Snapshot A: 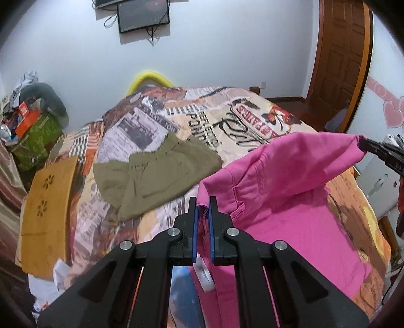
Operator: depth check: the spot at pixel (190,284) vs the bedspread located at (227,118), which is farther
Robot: the bedspread located at (227,118)
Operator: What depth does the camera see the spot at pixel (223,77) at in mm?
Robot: 1392 mm
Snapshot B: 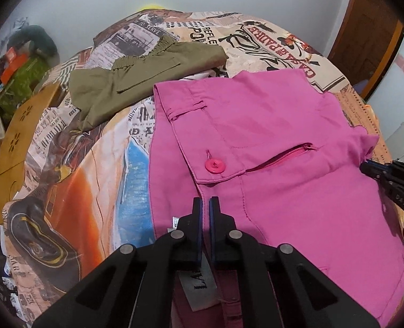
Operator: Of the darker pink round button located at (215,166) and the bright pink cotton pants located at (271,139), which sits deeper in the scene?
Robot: the bright pink cotton pants
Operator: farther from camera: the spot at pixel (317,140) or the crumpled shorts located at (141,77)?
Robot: the crumpled shorts located at (141,77)
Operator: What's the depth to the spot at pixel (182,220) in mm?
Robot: 94 mm
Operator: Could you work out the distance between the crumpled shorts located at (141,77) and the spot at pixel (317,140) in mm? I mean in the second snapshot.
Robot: 278 mm
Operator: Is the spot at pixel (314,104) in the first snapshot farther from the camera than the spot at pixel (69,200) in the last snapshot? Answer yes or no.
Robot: yes
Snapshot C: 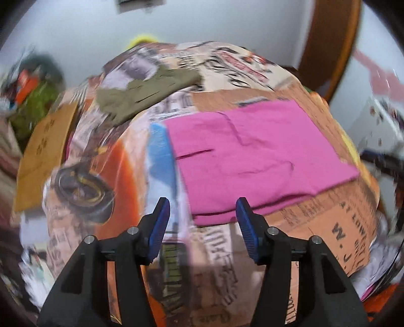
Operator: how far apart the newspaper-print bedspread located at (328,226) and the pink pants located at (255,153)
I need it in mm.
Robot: 147 mm
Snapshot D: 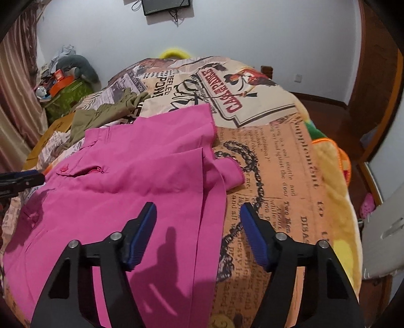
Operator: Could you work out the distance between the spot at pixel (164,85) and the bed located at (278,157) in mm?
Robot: 452 mm
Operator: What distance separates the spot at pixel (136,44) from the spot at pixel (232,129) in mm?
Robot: 1445 mm
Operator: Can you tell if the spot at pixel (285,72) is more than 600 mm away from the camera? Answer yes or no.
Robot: yes
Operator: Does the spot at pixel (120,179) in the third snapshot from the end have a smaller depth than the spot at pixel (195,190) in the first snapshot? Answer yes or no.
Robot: yes
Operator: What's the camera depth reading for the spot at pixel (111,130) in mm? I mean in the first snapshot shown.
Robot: 505 mm
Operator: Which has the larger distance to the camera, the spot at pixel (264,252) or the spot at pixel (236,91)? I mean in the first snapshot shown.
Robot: the spot at pixel (236,91)
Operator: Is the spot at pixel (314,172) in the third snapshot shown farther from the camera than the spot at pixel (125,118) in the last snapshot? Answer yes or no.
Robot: no
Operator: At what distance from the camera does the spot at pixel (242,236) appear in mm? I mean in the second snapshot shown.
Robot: 76 mm
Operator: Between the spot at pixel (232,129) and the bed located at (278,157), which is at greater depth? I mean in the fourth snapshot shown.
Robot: the spot at pixel (232,129)
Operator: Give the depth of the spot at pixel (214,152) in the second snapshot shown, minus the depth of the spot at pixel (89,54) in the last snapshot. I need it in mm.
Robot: -870 mm
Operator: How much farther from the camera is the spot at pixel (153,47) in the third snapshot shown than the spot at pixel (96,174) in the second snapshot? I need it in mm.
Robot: 398 mm
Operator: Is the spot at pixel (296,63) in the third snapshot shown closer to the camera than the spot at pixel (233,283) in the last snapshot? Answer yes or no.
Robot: no
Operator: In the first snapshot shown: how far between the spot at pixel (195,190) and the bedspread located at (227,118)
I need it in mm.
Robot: 310 mm
